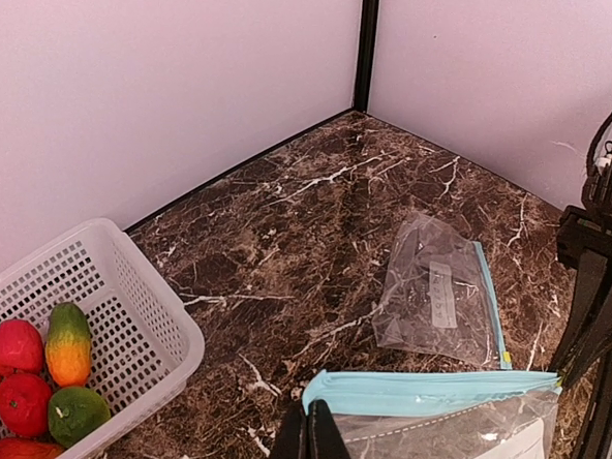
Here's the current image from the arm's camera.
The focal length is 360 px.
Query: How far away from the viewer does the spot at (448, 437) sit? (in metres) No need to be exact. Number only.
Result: 0.32
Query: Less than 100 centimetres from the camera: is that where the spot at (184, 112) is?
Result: Yes
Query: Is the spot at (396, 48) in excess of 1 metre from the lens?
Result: No
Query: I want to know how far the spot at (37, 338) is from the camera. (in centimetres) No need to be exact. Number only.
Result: 33
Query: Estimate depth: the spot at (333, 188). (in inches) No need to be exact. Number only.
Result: 25
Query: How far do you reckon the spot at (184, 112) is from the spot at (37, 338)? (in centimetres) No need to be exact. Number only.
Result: 41
